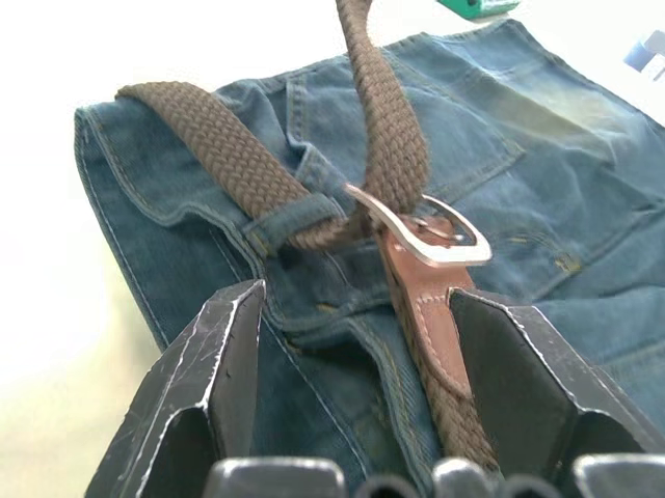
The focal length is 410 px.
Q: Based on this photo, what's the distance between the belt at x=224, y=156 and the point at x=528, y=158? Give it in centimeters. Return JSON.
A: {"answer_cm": 21.1}
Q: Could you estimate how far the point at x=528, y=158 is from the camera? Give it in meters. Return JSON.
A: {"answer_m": 0.276}
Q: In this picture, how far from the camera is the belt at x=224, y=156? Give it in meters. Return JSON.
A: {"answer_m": 0.160}
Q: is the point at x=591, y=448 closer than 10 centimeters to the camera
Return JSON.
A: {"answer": true}
